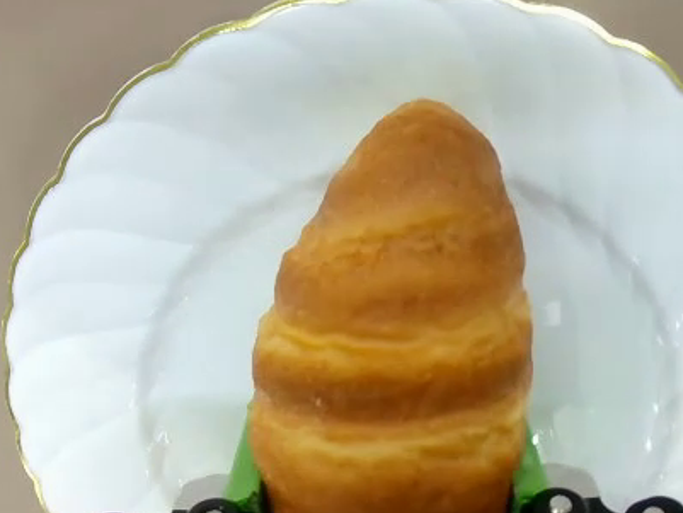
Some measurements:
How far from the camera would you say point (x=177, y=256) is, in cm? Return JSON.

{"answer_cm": 14.4}

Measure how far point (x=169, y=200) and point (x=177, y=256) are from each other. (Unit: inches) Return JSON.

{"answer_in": 0.5}

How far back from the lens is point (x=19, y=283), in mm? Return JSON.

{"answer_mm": 146}

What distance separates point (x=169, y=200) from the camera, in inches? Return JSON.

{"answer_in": 5.5}

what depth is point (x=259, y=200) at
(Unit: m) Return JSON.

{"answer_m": 0.138}

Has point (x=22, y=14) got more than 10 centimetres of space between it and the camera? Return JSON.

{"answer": true}

